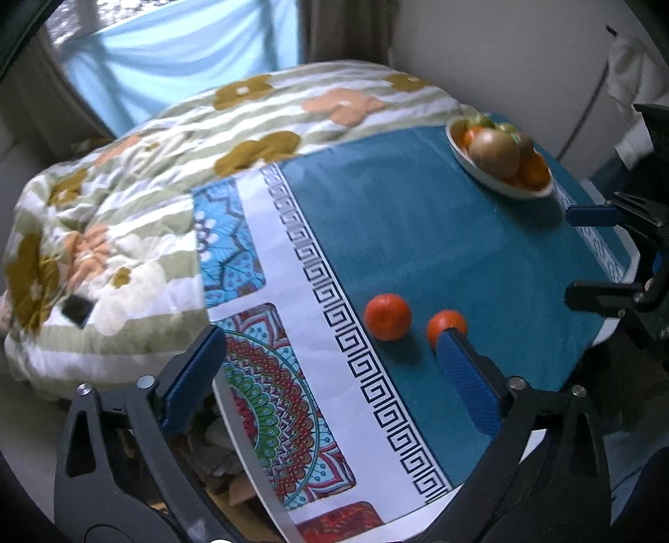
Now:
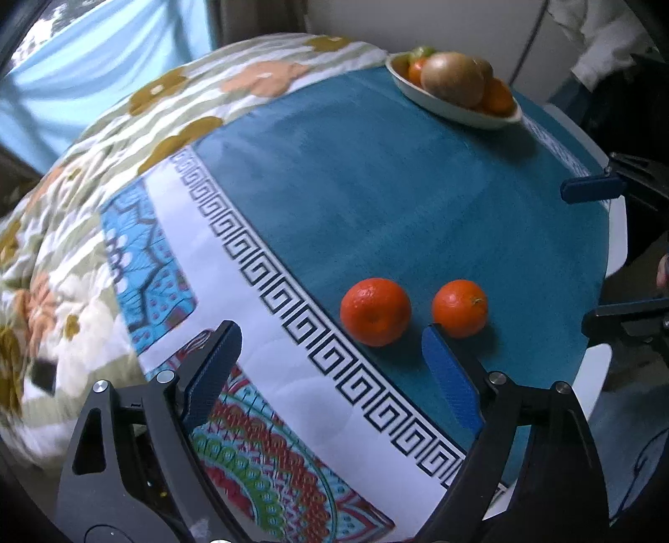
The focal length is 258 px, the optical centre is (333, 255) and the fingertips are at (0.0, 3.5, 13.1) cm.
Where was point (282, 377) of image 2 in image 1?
[314, 346]
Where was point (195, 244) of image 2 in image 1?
[273, 242]
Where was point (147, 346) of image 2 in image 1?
[217, 303]
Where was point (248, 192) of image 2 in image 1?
[319, 215]
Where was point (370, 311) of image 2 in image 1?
[383, 314]
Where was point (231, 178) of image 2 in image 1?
[308, 201]
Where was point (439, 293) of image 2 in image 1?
[435, 316]
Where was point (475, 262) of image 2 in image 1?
[471, 303]
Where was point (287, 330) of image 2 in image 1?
[325, 316]
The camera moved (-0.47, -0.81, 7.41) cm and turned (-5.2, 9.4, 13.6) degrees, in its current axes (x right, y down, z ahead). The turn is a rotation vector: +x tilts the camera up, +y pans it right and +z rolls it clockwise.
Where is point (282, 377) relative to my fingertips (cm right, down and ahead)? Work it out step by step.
In image 1: (314, 346)
Lens distortion: too large to triangulate
Estimated depth ≈ 14.0 cm
Right of the camera ≈ -3.0 cm
Down from the camera ≈ 7.3 cm
From the fingertips = (right, down, depth) - fingertips = (-3.0, 7.3, 14.0) - (0.0, 3.5, 13.1) = (-3.0, 3.8, 0.9) cm
Is that point where the fingertips would close? no
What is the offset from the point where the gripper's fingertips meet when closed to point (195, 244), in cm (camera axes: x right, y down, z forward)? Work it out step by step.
In image 1: (273, 242)
Lens distortion: too large to triangulate
Estimated depth ≈ 17.9 cm
Right of the camera ≈ -10.7 cm
Down from the camera ≈ -0.9 cm
From the fingertips = (right, down, depth) - fingertips = (-10.7, -0.9, 17.9) - (0.0, 3.5, 13.1) = (-10.7, -4.4, 4.8) cm
Is that point where the fingertips would close? no
